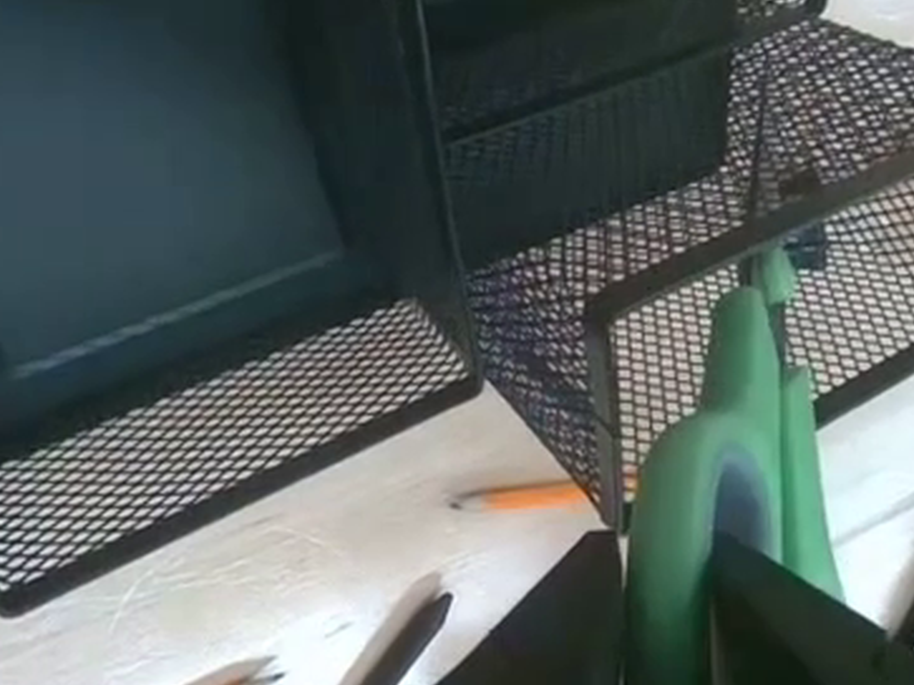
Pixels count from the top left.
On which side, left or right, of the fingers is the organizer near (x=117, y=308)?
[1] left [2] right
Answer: [1]
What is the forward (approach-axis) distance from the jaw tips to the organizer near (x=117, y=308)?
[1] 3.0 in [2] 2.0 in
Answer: [1]
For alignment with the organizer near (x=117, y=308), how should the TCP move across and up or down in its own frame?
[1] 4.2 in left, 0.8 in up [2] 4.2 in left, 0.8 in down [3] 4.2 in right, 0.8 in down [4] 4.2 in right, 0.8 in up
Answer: [1]
